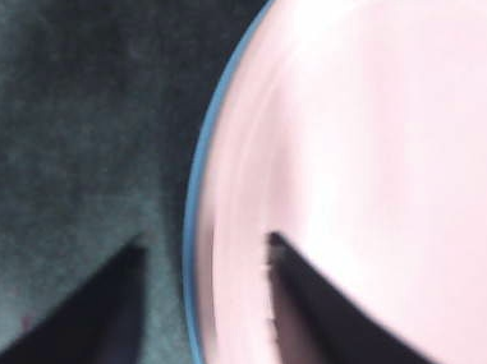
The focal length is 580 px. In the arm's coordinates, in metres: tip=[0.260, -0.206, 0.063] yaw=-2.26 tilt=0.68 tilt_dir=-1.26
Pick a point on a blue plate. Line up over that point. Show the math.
Blue plate: at (196, 190)
Where the gripper would land: (193, 250)
Error right in the image ≈ 0.002 m
Error up in the image ≈ 0.013 m
Image right, in the arm's axes = (cos(yaw), sin(yaw)) = (cos(-2.26), sin(-2.26)) = (-0.636, -0.772)
Image up, in the arm's axes = (-sin(yaw), cos(yaw)) = (0.772, -0.636)
Move = error right · image right + error up · image up = 0.002 · (-0.636, -0.772) + 0.013 · (0.772, -0.636) = (0.009, -0.010) m
Target = tip + move = (0.260, -0.206) + (0.009, -0.010) = (0.269, -0.216) m
Distance to move = √(0.009² + (-0.010)²) = 0.013 m
Lined up before the move (within 0.02 m)? 0.013 < 0.02, so yes
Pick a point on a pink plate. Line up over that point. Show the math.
Pink plate: at (430, 152)
Where the gripper would land: (193, 250)
Error right in the image ≈ 0.095 m
Error up in the image ≈ 0.030 m
Image right, in the arm's axes = (cos(yaw), sin(yaw)) = (cos(-2.26), sin(-2.26)) = (-0.636, -0.772)
Image up, in the arm's axes = (-sin(yaw), cos(yaw)) = (0.772, -0.636)
Move = error right · image right + error up · image up = 0.095 · (-0.636, -0.772) + 0.030 · (0.772, -0.636) = (-0.037, -0.092) m
Target = tip + move = (0.260, -0.206) + (-0.037, -0.092) = (0.223, -0.298) m
Distance to move = √((-0.037)² + (-0.092)²) = 0.099 m
Lined up before the move (within 0.02 m)? 0.099 ≥ 0.02, so no
